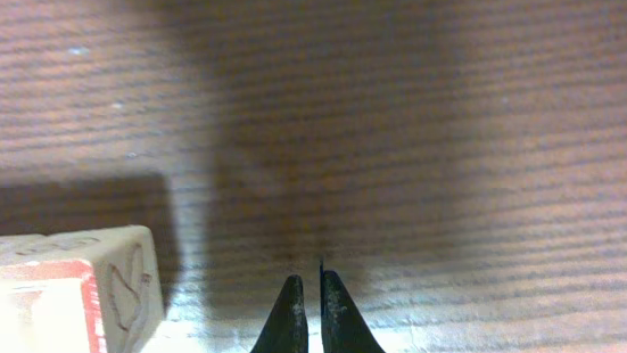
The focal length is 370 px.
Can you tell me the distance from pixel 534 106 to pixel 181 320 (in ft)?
0.380

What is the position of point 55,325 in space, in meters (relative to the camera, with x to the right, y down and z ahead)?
(-0.052, 0.030, 0.073)

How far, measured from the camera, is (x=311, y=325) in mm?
106

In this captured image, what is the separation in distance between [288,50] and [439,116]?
4.5 centimetres

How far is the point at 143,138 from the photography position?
0.100 metres

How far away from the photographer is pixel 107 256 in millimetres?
80

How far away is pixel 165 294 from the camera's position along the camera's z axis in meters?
0.104

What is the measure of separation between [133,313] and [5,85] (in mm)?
72

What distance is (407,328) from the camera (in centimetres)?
10.7

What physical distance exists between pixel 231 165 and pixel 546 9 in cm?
9.6

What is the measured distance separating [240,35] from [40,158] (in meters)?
0.065

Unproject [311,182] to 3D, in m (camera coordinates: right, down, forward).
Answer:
(-0.001, 0.002, 0.103)

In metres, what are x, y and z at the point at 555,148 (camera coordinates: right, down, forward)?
(0.068, -0.008, 0.104)

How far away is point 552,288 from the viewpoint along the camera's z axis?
0.108 metres

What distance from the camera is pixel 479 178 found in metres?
0.104

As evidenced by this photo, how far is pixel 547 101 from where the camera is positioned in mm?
103

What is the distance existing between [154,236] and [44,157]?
0.037 m

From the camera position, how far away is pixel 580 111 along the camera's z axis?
103mm
